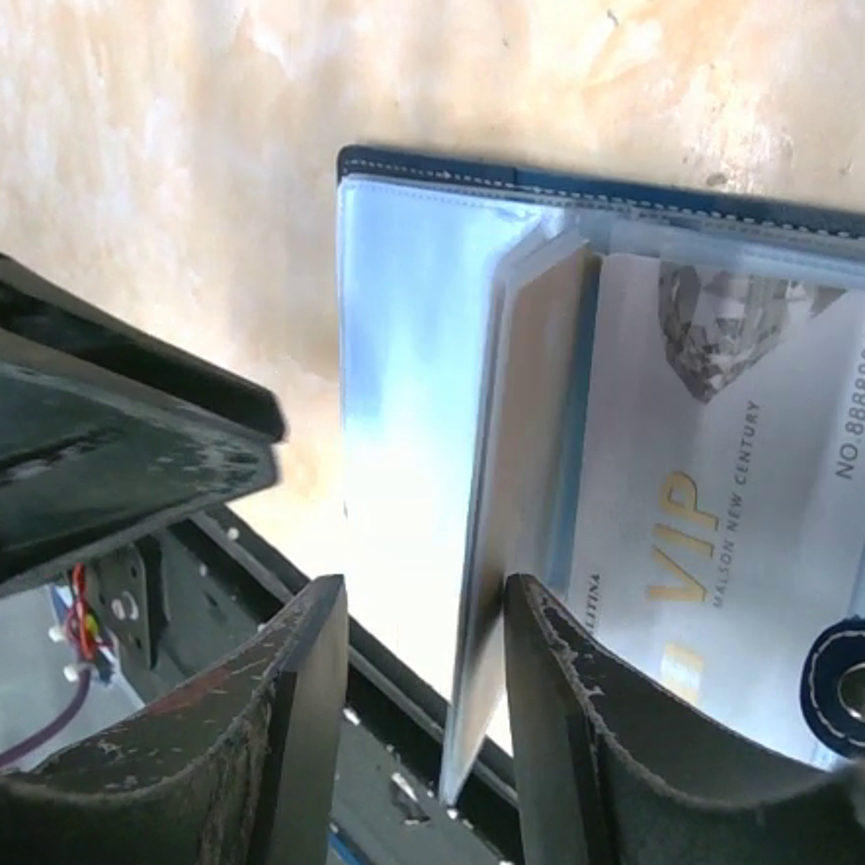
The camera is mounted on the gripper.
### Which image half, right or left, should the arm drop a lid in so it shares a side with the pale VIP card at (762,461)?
Right.

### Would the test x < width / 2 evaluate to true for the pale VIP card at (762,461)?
No.

